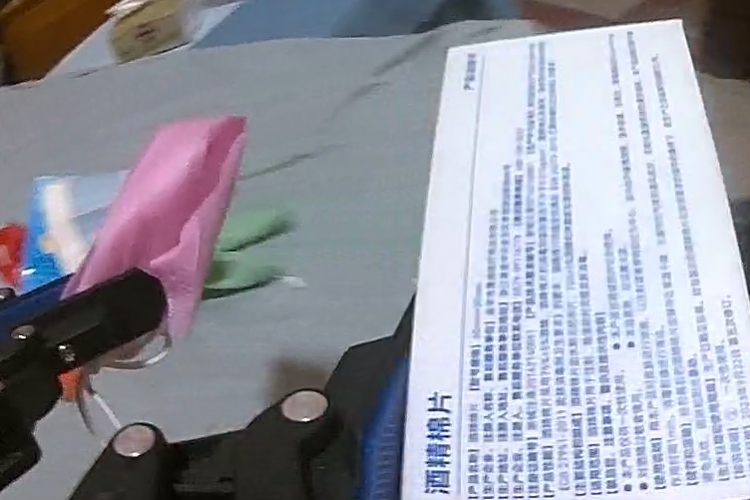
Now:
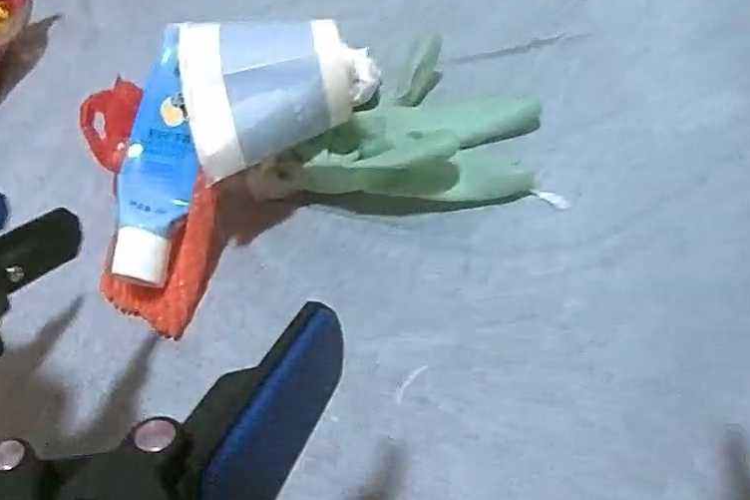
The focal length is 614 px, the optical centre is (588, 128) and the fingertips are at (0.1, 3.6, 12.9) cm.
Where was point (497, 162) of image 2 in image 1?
[258, 257]
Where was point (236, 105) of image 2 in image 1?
[87, 237]
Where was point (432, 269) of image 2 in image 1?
[213, 338]
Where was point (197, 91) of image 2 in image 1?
[59, 229]
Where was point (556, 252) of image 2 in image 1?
[292, 320]
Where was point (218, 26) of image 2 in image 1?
[70, 179]
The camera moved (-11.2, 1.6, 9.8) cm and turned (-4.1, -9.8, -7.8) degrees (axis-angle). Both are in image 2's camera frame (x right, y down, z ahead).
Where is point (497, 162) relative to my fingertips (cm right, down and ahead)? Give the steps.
Same point in image 1: (258, 257)
Lens distortion: too large to triangulate
Depth: about 27.7 cm
Right of the camera = (x - centre x) * depth / focal length = (497 - 588) * 27.7 / 614 = -4.1 cm
Down from the camera = (y - centre y) * depth / focal length = (162 - 128) * 27.7 / 614 = 1.5 cm
Offset = (right, down, depth) - fingertips = (-4.1, 1.5, 27.7) - (0.1, 3.6, 12.9) = (-4.2, -2.1, 14.8) cm
Between the fingers? no
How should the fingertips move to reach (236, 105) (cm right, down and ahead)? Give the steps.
Same point in image 1: (87, 237)
Lens distortion: too large to triangulate
Depth: about 22.8 cm
Right of the camera: about -14.8 cm
Down from the camera: about -1.0 cm
Offset = (right, down, depth) - fingertips = (-14.8, -1.0, 22.8) - (0.1, 3.6, 12.9) = (-14.9, -4.6, 9.9) cm
Between the fingers? no
